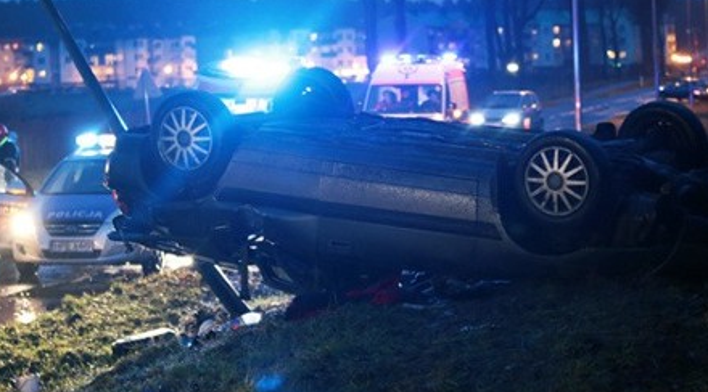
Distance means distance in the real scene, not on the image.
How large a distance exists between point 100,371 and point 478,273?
2796mm

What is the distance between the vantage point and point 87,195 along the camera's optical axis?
1772cm

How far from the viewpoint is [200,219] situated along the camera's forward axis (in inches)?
376

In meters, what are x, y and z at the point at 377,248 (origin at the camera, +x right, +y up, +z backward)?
(0.14, -0.32, -8.88)

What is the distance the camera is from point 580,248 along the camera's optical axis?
8356 mm

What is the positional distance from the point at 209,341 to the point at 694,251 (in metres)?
3.27

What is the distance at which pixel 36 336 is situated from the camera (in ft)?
39.5

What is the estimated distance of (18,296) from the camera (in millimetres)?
16231

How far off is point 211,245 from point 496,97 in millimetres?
33821

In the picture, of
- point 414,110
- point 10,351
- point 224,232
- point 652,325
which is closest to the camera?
point 652,325

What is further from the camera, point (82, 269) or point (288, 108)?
point (82, 269)

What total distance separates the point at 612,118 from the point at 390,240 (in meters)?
44.5

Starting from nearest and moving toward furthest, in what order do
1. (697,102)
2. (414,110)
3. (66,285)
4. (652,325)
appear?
1. (652,325)
2. (66,285)
3. (414,110)
4. (697,102)

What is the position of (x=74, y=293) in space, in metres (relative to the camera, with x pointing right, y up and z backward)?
(-3.09, -1.08, -16.19)

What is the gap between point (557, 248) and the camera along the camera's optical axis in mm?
8423

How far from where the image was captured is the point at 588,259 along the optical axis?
328 inches

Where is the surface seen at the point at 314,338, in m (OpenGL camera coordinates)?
(-0.23, -0.82, -8.44)

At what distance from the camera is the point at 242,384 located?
7647mm

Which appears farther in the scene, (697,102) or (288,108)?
(697,102)

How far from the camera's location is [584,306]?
7974 millimetres

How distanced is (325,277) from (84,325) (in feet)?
12.4

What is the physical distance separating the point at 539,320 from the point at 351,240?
5.02 feet

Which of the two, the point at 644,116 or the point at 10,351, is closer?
the point at 644,116
